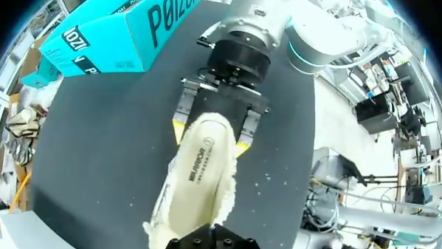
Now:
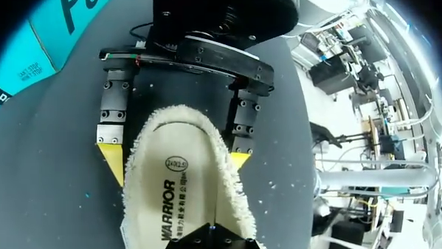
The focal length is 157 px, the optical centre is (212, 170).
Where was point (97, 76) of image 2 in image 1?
[173, 84]
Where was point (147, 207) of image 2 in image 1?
[187, 158]
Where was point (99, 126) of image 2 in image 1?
[176, 112]
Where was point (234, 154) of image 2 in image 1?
[239, 143]
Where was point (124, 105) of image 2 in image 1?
[190, 106]
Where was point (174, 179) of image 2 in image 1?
[205, 149]
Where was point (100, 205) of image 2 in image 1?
[159, 154]
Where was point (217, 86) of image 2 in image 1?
[244, 106]
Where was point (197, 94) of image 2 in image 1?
[230, 109]
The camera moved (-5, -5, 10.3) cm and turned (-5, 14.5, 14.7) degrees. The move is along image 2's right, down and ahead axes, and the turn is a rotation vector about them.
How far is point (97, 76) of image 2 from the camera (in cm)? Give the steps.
Same point in image 1: (173, 84)
Lens distortion: too large to triangulate
Depth ≈ 11.4 cm
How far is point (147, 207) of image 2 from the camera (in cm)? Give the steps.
Same point in image 1: (187, 158)
Lens distortion: too large to triangulate
Depth ≈ 10.5 cm
